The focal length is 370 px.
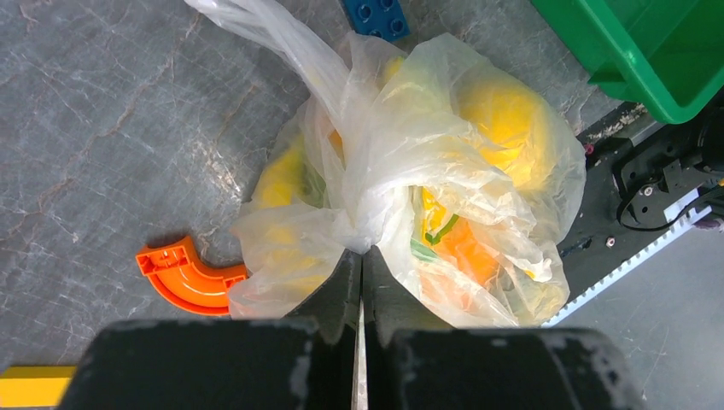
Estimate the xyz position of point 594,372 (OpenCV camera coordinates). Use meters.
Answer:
(0.019, 0.014, 0.031)

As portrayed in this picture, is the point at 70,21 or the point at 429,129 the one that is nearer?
the point at 429,129

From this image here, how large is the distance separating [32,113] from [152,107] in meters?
0.07

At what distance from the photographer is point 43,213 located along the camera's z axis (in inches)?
9.40

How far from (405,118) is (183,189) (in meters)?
0.17

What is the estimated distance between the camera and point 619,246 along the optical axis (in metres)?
0.35

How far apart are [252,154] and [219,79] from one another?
0.170 ft

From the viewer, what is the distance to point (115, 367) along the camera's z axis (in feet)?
0.10

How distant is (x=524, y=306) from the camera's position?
202mm

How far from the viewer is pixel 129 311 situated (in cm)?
27.1

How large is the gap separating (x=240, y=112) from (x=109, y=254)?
0.14 metres

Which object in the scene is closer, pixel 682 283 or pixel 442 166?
pixel 442 166

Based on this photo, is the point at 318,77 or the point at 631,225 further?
the point at 631,225

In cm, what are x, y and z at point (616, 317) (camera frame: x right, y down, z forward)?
(26.2, 11.7, 38.6)

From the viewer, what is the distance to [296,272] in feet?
0.54

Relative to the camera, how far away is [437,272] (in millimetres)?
163

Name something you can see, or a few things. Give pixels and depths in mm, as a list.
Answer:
- yellow fruit (505, 120): 199 mm
- bag (401, 154): 150 mm
- green tray (650, 77): 234 mm

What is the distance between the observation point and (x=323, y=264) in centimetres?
15.7
